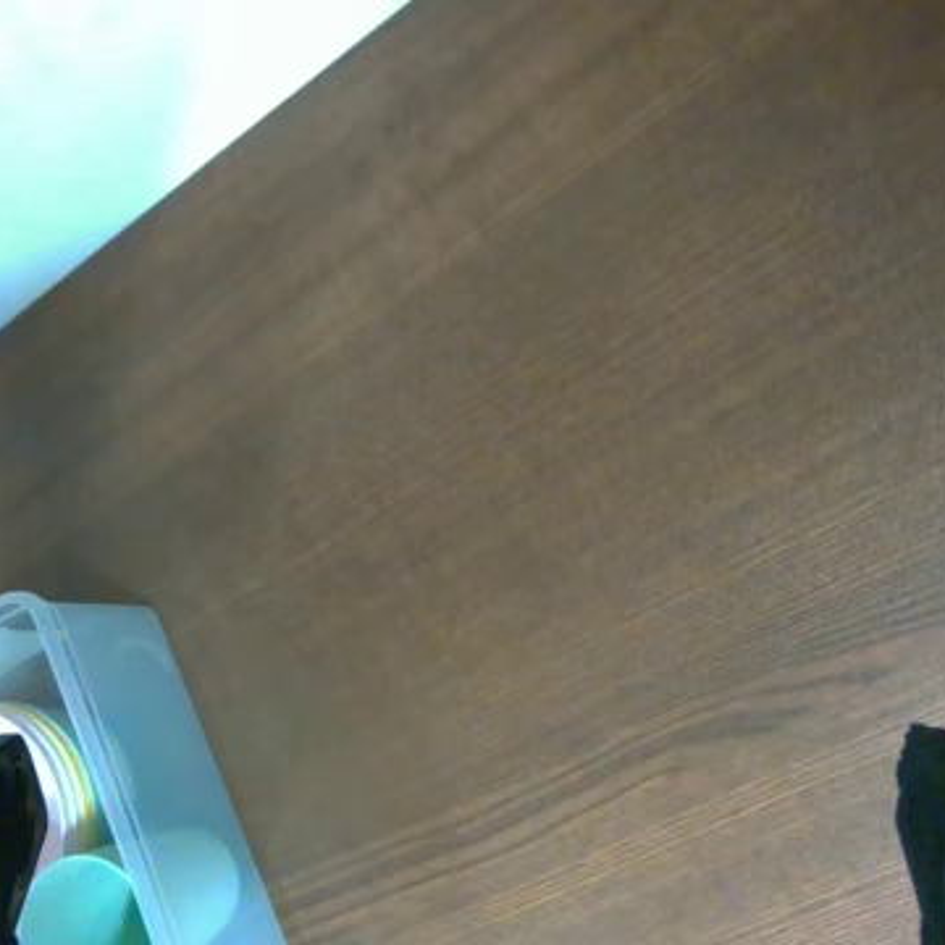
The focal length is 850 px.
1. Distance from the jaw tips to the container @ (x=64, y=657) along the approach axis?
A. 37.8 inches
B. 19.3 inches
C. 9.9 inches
C.
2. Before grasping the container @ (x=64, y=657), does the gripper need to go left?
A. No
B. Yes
B.
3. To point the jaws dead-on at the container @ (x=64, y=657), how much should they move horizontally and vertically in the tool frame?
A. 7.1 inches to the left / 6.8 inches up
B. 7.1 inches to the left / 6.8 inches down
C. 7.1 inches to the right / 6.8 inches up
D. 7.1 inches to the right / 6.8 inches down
B.
